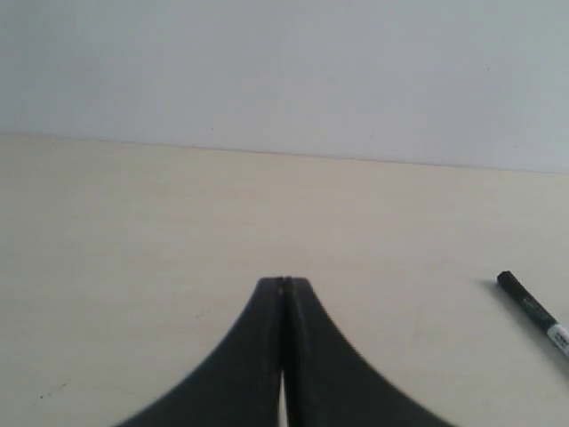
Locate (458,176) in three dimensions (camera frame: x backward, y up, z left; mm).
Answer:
(-671, 26, -267)

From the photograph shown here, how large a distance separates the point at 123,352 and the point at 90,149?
0.392 metres

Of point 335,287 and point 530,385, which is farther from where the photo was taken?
point 335,287

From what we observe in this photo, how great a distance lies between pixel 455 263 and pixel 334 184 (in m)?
0.200

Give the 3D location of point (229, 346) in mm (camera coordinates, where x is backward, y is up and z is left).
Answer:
(-81, -28, 10)

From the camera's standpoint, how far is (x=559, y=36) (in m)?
0.600

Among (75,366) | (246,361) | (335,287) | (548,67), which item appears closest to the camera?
(246,361)

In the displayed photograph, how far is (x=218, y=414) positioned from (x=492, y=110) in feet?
2.264

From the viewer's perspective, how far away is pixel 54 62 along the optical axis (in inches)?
22.69

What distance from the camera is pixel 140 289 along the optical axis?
0.397 meters

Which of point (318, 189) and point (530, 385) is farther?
point (318, 189)

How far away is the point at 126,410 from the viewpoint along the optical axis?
0.969ft

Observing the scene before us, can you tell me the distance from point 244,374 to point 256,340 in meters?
0.012

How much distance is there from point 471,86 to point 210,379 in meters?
0.653

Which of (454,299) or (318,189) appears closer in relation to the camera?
(454,299)

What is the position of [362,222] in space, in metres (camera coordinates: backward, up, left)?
(-0.531, -0.035, -0.096)

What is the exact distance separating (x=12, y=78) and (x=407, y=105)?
544mm

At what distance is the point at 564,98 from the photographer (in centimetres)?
64.7

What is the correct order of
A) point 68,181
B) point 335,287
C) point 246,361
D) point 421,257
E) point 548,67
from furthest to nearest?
point 548,67, point 68,181, point 421,257, point 335,287, point 246,361

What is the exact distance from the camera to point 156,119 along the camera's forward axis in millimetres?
633

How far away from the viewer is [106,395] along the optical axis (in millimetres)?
304

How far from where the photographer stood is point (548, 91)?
640 millimetres

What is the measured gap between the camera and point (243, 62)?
1.923ft
